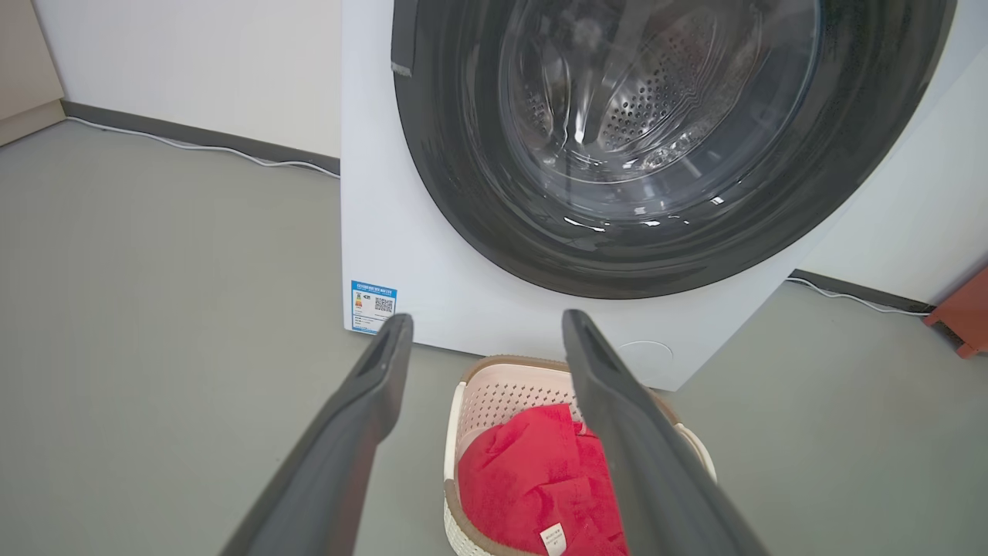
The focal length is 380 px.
in the photo, does the small white care label have to go down or up to get to the basket located at <509, 384>? down
Is the small white care label wider than 1.3 inches in width? yes
